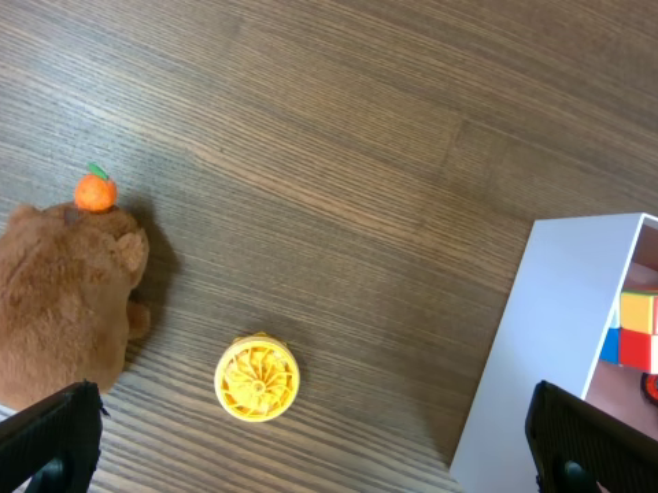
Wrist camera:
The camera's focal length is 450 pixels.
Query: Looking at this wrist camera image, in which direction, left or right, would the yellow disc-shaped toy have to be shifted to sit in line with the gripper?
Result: right
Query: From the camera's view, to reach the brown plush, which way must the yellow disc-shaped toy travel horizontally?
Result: left
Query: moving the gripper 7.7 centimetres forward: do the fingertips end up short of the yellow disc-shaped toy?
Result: yes
